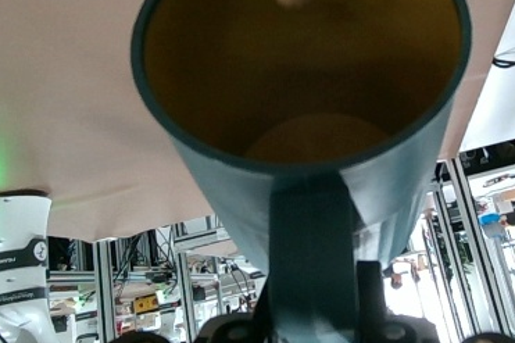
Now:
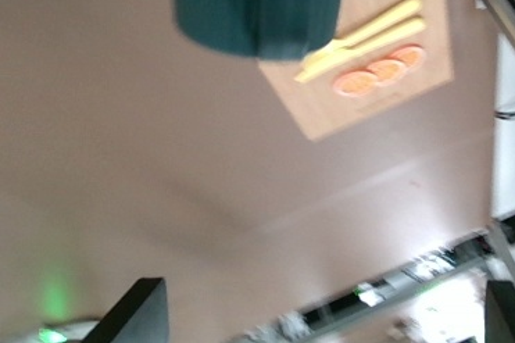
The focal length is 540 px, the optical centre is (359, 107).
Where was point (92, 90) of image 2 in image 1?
out of view
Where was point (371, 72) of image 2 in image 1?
hidden
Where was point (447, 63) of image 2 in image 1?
hidden
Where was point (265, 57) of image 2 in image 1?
moved
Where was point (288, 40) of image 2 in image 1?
moved
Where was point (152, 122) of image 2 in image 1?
[113, 14]
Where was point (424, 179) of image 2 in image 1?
hidden
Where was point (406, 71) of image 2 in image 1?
hidden
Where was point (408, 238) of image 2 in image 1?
hidden
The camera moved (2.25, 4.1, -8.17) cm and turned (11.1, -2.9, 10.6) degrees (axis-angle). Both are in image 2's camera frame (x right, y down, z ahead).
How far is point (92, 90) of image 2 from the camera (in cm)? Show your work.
Same point in image 1: out of view, so can't triangulate
Estimated depth: about 58.4 cm
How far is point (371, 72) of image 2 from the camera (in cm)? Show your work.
Same point in image 1: hidden, so can't triangulate
Estimated depth: about 72.4 cm
